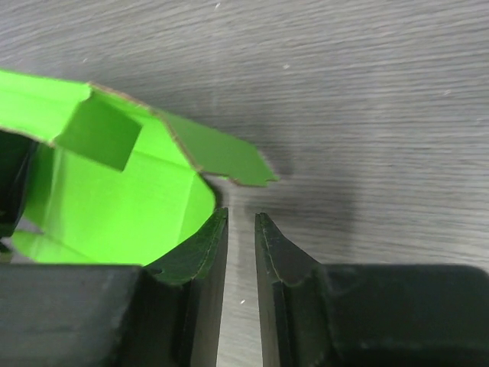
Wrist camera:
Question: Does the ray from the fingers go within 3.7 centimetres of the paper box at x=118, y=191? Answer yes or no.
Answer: no

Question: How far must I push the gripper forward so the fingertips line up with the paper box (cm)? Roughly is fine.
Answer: 4

